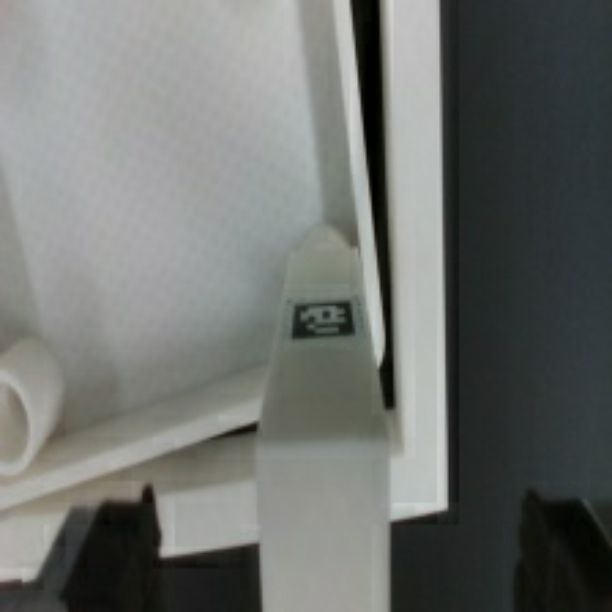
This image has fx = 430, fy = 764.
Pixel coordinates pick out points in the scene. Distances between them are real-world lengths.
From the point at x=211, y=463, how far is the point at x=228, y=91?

roughly 10.5 cm

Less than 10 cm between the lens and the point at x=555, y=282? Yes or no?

no

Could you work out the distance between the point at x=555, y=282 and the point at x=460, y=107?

roughly 7.2 cm

